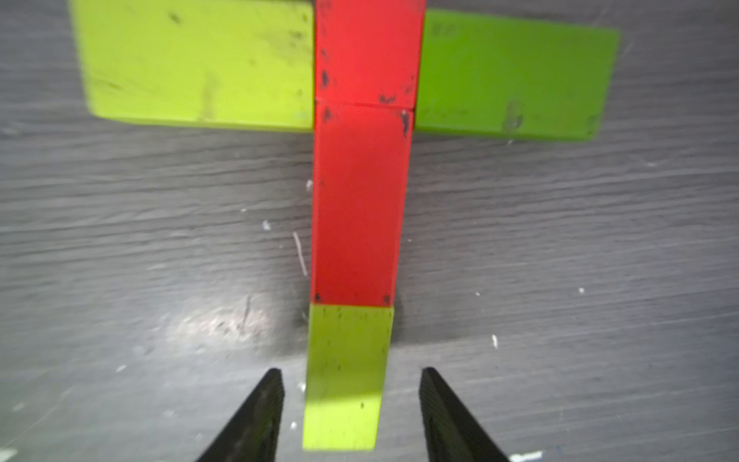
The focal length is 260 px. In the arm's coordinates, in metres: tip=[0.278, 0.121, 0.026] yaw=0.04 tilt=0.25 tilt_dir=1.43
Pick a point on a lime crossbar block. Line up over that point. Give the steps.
Lime crossbar block: pixel (514, 77)
Spot straight below the gripper: (357, 380)
Offset right in the picture ~ 0.047 m
Offset up in the picture ~ 0.095 m
Picture right, in the arm's axes = (cos(yaw), sin(yaw)) = (cos(0.04), sin(0.04)) = (0.999, 0.040)
Picture up, in the arm's axes = (-sin(yaw), cos(yaw)) = (-0.040, 0.999)
Move = offset right * picture right + offset up * picture up = 0.047 * (0.999, 0.040) + 0.095 * (-0.040, 0.999) = (0.043, 0.097) m
Target = tip + move = (0.278, 0.121) + (0.043, 0.097) = (0.321, 0.218) m
Length of the move = sqrt(0.043**2 + 0.097**2) = 0.106 m
Lined up to begin with (within 0.02 m)? 0.106 >= 0.02, so no
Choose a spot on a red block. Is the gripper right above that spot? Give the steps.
Red block: pixel (363, 135)
Spot straight below the gripper: (357, 380)
Offset right in the picture ~ 0.001 m
Offset up in the picture ~ 0.079 m
Picture right, in the arm's axes = (cos(yaw), sin(yaw)) = (cos(0.04), sin(0.04)) = (0.999, 0.040)
Picture up, in the arm's axes = (-sin(yaw), cos(yaw)) = (-0.040, 0.999)
Move = offset right * picture right + offset up * picture up = 0.001 * (0.999, 0.040) + 0.079 * (-0.040, 0.999) = (-0.002, 0.079) m
Target = tip + move = (0.278, 0.121) + (-0.002, 0.079) = (0.276, 0.200) m
Length of the move = sqrt((-0.002)**2 + 0.079**2) = 0.079 m
Lined up (within 0.02 m)? 0.079 >= 0.02, so no
